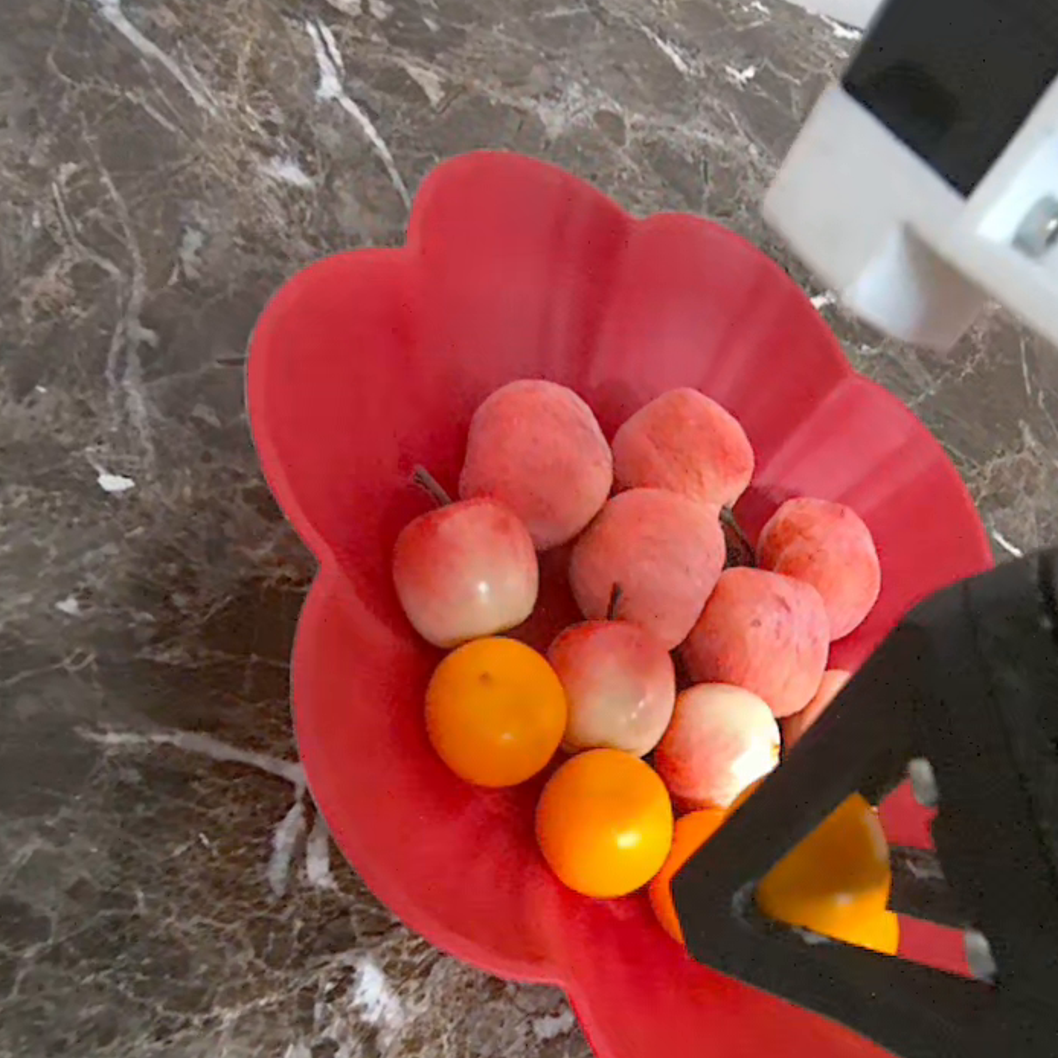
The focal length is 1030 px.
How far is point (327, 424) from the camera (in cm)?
22.1
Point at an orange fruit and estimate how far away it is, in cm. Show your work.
Position in the image: (494, 691)
Opposite edges: (462, 645), (528, 777)
Size in pixels = √((528 - 462)² + (777 - 645)²) = 148 px
Physical size ≈ 3.2 cm
Depth = focal length · physical size / size in pixels = 1030 · 3.2 / 148 = 22.3 cm
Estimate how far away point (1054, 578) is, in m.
0.110
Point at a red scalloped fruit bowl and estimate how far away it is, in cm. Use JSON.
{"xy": [525, 285], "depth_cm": 28.7}
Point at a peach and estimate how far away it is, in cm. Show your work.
Position in the image: (535, 462)
Opposite edges: (473, 414), (603, 501)
Size in pixels = √((603 - 473)² + (501 - 414)²) = 156 px
Physical size ≈ 3.9 cm
Depth = focal length · physical size / size in pixels = 1030 · 3.9 / 156 = 25.8 cm
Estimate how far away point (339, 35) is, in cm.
33.4
